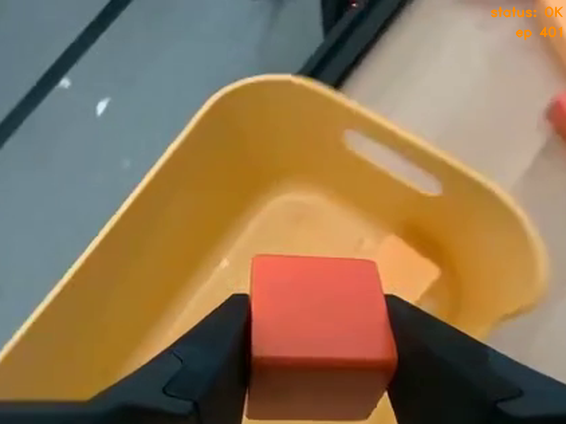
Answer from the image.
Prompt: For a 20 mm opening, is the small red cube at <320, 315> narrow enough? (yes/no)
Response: no

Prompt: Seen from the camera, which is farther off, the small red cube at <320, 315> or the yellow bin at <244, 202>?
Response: The yellow bin, it's more distant.

